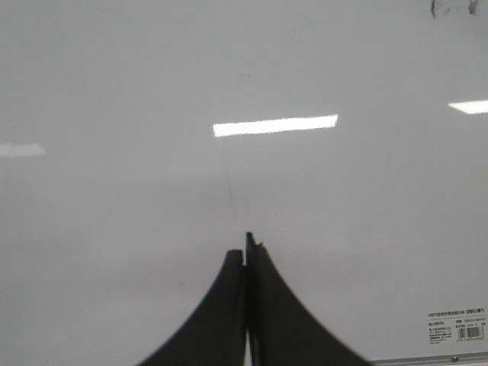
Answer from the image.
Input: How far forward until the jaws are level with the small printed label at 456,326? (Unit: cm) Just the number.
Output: 15.7
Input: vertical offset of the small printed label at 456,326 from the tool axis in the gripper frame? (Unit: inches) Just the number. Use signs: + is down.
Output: +6.3
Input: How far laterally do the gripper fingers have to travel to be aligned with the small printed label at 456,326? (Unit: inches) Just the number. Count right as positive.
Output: +7.0
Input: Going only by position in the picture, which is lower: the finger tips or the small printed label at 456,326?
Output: the small printed label at 456,326
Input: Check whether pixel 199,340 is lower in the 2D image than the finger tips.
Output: yes
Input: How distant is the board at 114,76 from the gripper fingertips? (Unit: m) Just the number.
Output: 0.260
